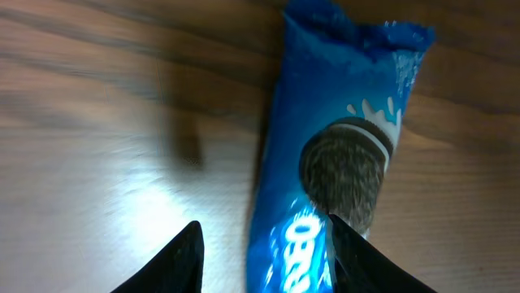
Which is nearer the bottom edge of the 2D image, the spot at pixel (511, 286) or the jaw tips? The spot at pixel (511, 286) is closer to the bottom edge than the jaw tips.
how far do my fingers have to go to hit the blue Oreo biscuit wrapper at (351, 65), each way Your fingertips get to the blue Oreo biscuit wrapper at (351, 65) if you move the hand 3.7 centimetres right, 5.7 centimetres up and 3.5 centimetres forward.
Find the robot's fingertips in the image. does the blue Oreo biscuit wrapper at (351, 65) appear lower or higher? The blue Oreo biscuit wrapper at (351, 65) is higher in the image.
